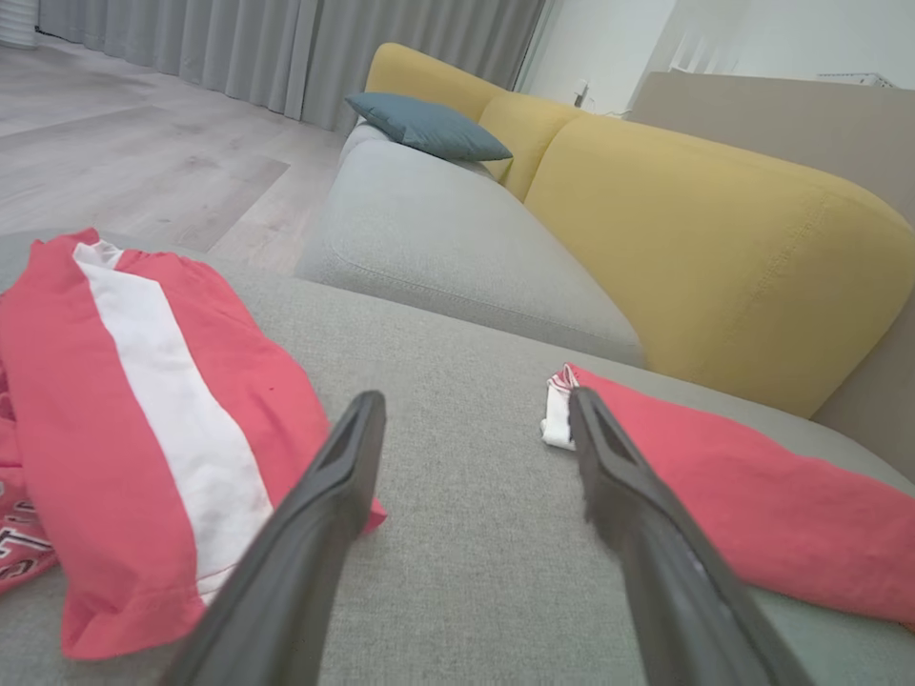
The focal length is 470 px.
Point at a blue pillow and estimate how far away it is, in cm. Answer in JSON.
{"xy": [423, 125], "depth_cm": 158.9}
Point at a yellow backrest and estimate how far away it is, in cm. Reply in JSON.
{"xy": [750, 258], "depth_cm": 69.0}
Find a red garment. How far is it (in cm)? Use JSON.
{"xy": [818, 532], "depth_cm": 31.0}
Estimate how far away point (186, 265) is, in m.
0.315
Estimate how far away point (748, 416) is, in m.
0.550
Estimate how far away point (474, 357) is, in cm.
41.0
